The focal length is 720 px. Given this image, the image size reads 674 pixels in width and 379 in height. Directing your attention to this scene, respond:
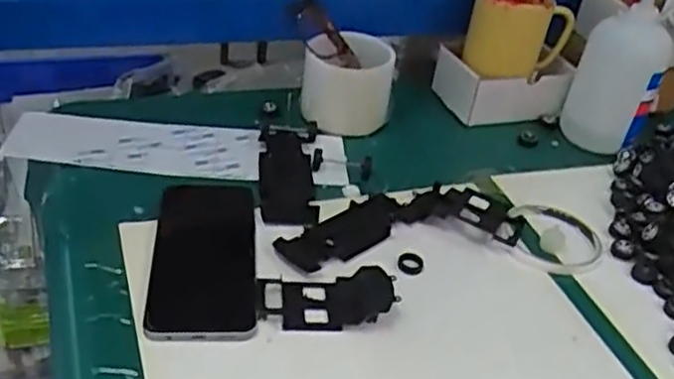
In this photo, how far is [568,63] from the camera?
78.2cm

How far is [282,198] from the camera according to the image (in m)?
0.60

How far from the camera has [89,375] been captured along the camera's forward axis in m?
0.44

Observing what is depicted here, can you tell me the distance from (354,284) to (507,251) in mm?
139

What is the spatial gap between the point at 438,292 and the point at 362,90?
22.8 cm

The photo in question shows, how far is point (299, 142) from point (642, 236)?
1.029 ft

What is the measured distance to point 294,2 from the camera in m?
0.69

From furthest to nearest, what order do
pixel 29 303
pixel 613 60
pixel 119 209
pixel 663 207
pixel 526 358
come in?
pixel 29 303, pixel 613 60, pixel 663 207, pixel 119 209, pixel 526 358

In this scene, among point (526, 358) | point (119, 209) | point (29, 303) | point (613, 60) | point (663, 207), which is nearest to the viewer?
point (526, 358)

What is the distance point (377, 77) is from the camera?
67.8cm

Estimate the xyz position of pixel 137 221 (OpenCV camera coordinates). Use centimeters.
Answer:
(-15.7, 2.5, 56.3)

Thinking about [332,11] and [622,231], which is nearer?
[622,231]

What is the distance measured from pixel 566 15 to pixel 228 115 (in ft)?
1.22

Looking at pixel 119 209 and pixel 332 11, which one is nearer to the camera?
pixel 119 209

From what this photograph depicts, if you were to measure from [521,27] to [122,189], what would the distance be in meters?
0.43

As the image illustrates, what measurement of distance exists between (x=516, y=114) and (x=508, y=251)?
22.5cm

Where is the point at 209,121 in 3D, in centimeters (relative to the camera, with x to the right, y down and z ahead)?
(-12.0, -6.4, 67.2)

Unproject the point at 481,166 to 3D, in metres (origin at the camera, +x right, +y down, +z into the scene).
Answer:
(0.141, -0.023, 0.699)

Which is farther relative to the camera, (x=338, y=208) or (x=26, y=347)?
(x=26, y=347)

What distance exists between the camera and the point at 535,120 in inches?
29.82

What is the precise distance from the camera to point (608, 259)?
0.59 meters

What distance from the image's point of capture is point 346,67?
66.1 cm

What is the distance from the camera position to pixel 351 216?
592 mm
